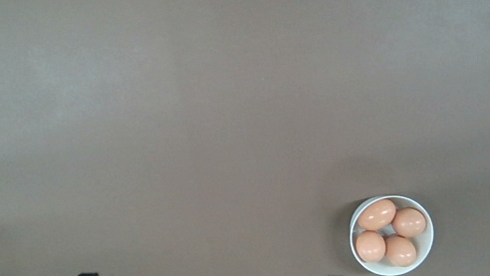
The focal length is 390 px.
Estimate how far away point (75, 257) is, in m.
0.61
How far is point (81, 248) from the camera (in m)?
0.61
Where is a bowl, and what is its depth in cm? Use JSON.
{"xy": [382, 267], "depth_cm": 55.3}
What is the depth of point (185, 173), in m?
0.59
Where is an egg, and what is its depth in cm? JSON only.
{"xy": [377, 214], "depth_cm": 54.7}
